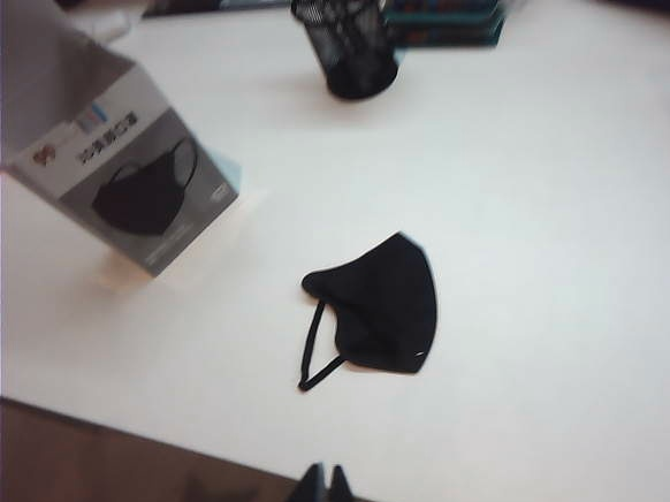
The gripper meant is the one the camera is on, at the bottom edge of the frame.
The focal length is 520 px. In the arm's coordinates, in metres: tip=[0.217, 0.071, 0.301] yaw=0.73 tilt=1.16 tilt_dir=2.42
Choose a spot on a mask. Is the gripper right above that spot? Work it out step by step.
Mask: pixel (383, 305)
Going straight down, the gripper lands: below the image
Offset right in the image ≈ -0.059 m
Offset up in the image ≈ 0.194 m
Image right, in the arm's axes = (cos(yaw), sin(yaw)) = (cos(0.73), sin(0.73)) = (0.745, 0.667)
Image up, in the arm's axes = (-sin(yaw), cos(yaw)) = (-0.667, 0.745)
Move = offset right × image right + offset up × image up = -0.059 × (0.745, 0.667) + 0.194 × (-0.667, 0.745) = (-0.173, 0.105) m
Goal = tip + move = (0.217, 0.071) + (-0.173, 0.105) = (0.044, 0.176) m
Distance to move = √((-0.173)² + 0.105²) = 0.202 m
Lined up (within 0.02 m)? 0.202 ≥ 0.02, so no
